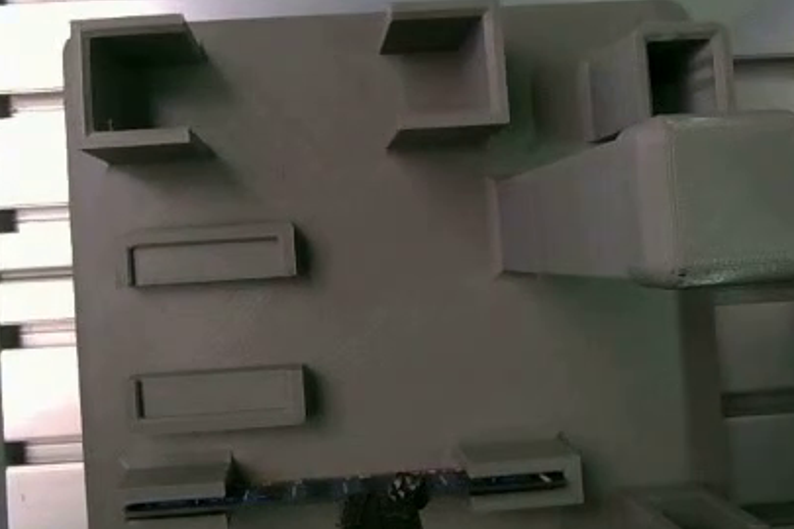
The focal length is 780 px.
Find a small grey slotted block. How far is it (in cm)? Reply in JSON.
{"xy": [693, 200], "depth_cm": 12.6}
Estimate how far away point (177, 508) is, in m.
0.235
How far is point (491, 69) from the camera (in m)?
0.226
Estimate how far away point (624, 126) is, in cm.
23.8
